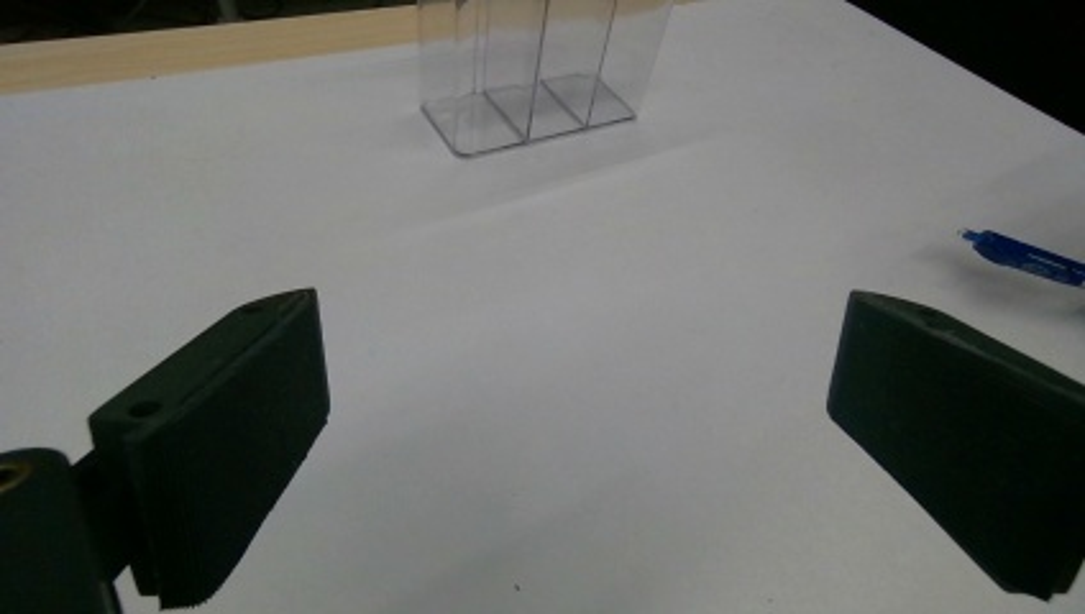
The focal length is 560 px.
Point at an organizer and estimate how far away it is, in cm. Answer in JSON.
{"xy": [536, 65], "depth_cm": 28.5}
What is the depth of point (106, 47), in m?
0.36
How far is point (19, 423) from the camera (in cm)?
18.6
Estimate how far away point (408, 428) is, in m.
0.20
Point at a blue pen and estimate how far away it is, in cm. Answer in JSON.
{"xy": [1004, 249], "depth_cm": 28.3}
